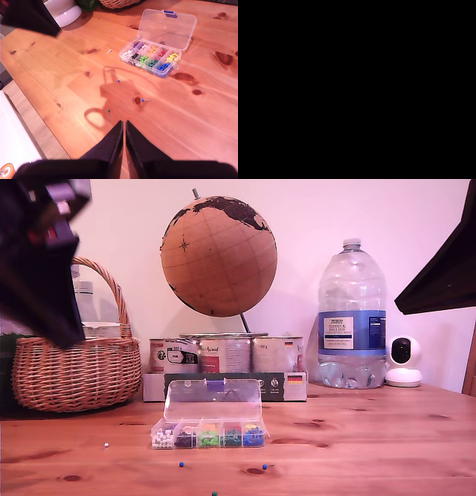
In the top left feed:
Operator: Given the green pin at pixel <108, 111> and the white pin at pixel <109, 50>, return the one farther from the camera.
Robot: The white pin is further.
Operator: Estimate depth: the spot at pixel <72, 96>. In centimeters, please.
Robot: I'd say 37.7 centimeters.
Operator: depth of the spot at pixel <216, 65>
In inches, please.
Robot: 11.9 inches.
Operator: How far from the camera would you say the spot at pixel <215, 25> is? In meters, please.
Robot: Somewhere near 0.364 meters.
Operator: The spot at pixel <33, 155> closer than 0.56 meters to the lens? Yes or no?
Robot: Yes
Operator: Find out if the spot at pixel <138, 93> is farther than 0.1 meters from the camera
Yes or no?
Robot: Yes
